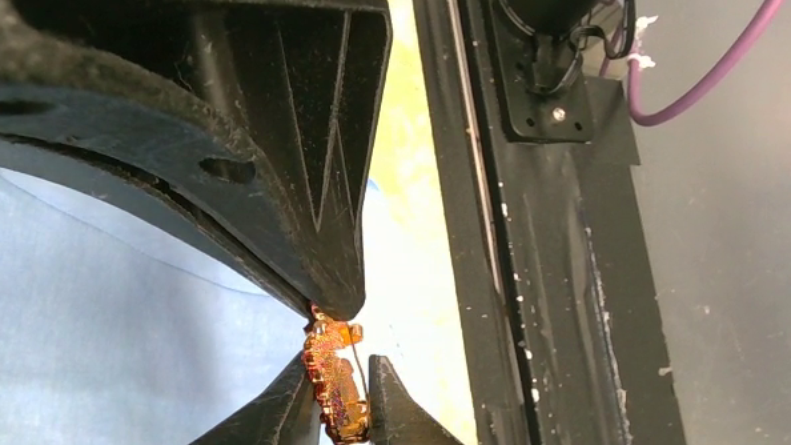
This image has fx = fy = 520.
[request] How far is the small orange-red beaded brooch near column 345, row 413 from where the fingertips are? Reply in plain English.
[reply] Close to 29 mm.
